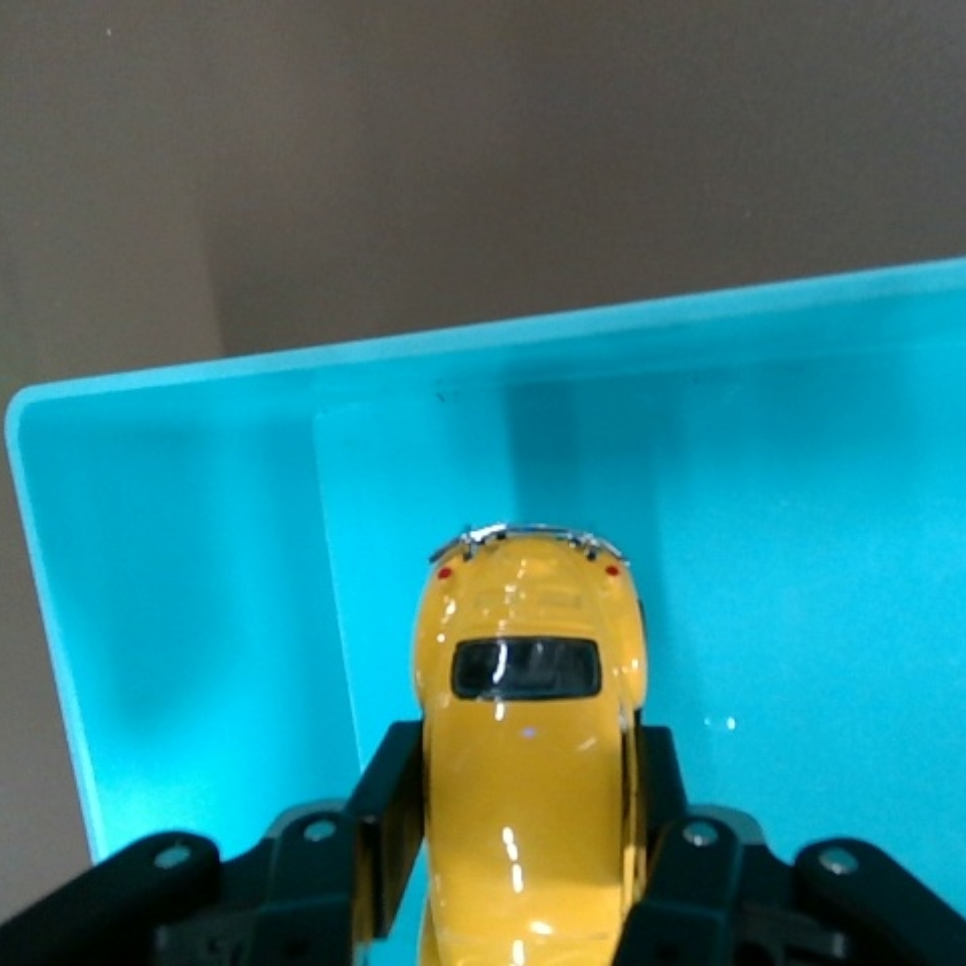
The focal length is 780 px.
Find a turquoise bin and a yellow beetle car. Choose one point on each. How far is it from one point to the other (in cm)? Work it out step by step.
Turquoise bin: pixel (910, 502), depth: about 21.2 cm
Yellow beetle car: pixel (530, 665), depth: about 14.4 cm
Gap in the image plane: about 10.3 cm
Depth gap = 21.2 - 14.4 = 6.8 cm
Distance = sqrt(gap in the image plane^2 + depth gap^2) = sqrt(10.3^2 + 6.8^2) = 12.3 cm
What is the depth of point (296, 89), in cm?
27.3
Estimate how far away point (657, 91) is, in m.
0.22
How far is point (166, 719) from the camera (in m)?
0.24
